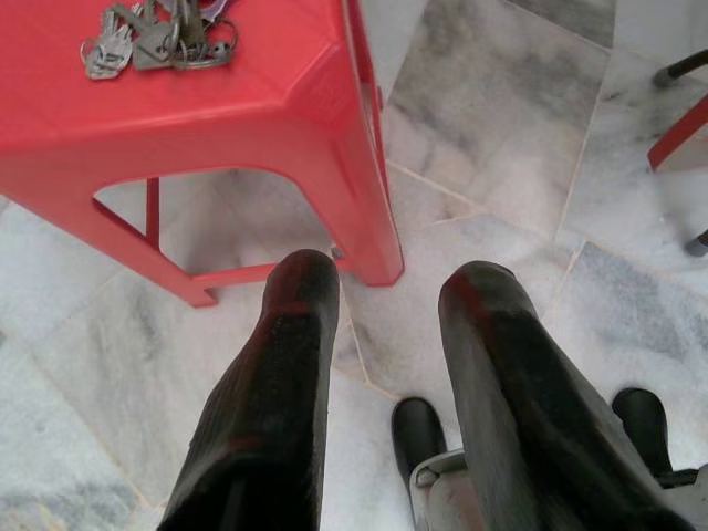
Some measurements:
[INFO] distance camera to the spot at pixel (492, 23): 752 mm
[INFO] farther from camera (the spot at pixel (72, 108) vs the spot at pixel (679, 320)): The spot at pixel (679, 320)
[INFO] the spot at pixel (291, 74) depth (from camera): 244 mm
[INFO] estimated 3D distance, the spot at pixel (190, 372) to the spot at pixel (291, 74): 549 mm
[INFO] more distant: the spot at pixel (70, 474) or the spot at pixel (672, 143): The spot at pixel (70, 474)
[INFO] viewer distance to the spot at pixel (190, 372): 675 mm
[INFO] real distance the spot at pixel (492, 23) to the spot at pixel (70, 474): 974 mm
